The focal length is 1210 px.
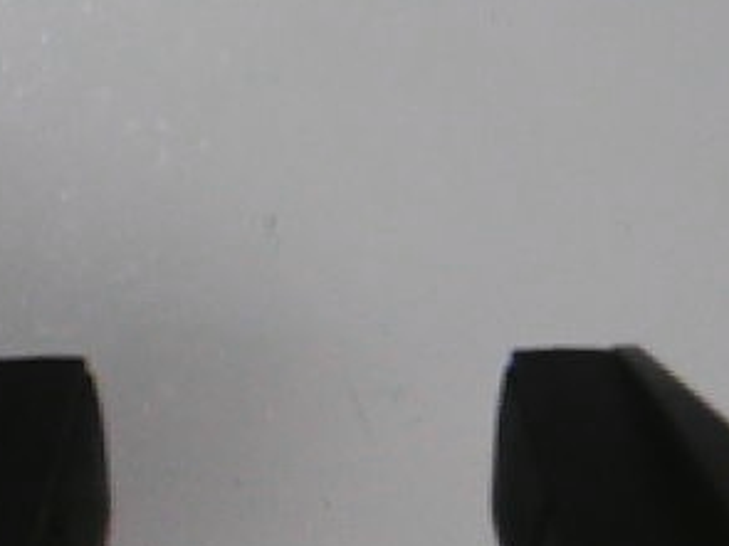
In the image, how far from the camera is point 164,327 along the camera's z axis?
0.345m

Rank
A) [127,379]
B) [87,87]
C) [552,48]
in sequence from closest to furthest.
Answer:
[127,379]
[87,87]
[552,48]

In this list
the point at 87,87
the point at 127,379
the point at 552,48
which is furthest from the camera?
the point at 552,48

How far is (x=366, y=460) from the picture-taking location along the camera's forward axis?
13.49 inches

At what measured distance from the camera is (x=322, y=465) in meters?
0.340

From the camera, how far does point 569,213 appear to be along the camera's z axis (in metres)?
0.374

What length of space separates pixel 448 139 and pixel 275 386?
9.4 centimetres

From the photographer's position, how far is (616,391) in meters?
0.111

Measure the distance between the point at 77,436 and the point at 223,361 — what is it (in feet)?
0.789

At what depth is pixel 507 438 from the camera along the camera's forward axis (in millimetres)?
113

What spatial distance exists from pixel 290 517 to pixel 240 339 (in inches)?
1.95

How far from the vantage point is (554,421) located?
107mm

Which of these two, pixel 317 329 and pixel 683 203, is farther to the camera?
pixel 683 203

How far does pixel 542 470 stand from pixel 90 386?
0.132ft

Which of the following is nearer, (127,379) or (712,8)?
(127,379)

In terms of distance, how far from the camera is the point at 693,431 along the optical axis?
101 mm

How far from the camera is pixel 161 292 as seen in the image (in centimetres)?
34.7

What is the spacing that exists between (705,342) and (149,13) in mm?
194

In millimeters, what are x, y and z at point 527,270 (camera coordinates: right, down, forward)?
(48, -1, 366)

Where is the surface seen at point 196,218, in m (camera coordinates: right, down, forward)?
(-0.049, -0.016, 0.356)

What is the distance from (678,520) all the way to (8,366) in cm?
5.7

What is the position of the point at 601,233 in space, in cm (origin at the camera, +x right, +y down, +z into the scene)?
(7.1, -1.2, 37.4)

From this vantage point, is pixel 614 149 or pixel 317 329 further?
pixel 614 149
